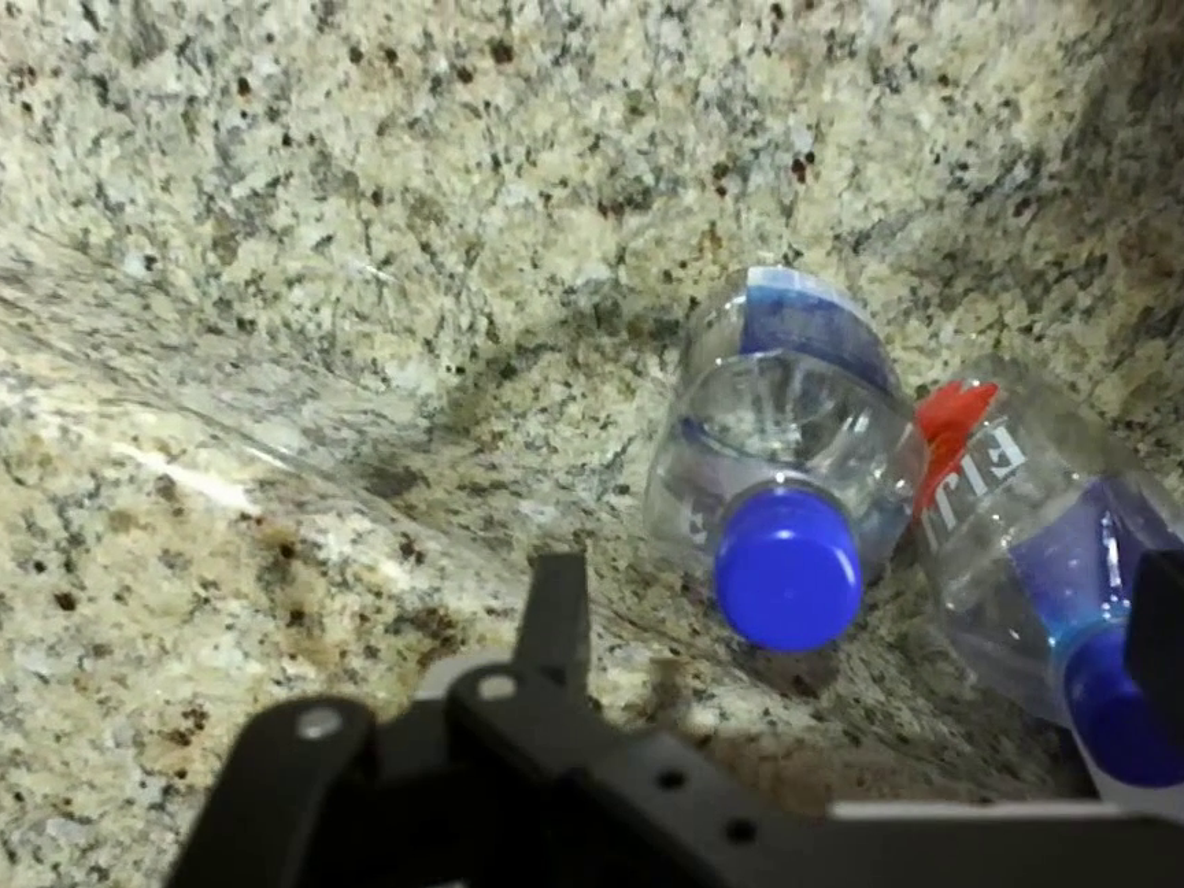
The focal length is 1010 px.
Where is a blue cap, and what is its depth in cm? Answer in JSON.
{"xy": [784, 559], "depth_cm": 19.7}
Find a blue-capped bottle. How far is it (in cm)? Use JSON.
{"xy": [790, 457], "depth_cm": 22.8}
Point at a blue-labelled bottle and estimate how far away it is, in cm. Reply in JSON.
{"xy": [1046, 509], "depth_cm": 24.6}
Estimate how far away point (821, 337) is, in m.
0.260
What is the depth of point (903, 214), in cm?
34.1
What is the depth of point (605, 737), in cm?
10.1
